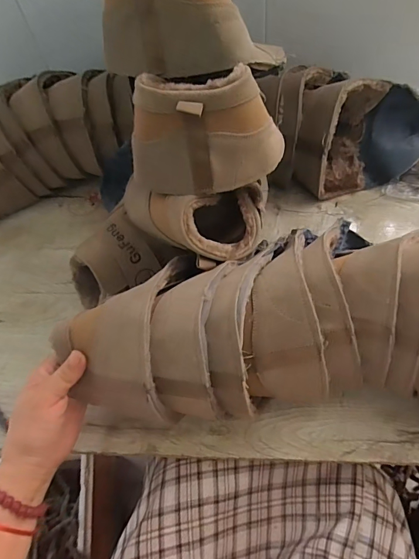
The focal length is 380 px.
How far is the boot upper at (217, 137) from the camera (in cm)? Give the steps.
Opposite edges: (131, 140), (284, 140)
Real size ≈ 14.7 cm
Apparent size = 284 - 131 = 153 px
Distance from the camera = focal length * real size / apparent size = 380 * 14.7 / 153 = 36.5 cm
